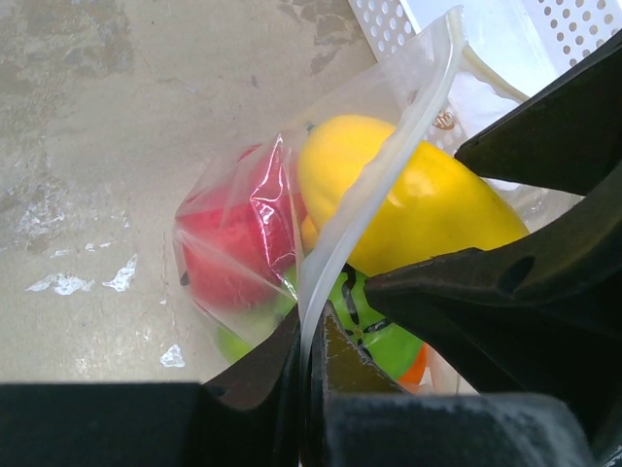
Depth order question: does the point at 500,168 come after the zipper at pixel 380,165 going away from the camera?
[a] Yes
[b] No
a
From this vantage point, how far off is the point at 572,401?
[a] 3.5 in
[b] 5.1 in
a
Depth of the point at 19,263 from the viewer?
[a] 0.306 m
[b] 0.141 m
a
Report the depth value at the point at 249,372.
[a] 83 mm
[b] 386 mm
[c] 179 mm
a
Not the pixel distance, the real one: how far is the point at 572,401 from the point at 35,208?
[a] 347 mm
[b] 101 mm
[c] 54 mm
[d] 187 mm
a
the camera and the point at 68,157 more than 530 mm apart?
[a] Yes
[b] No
b
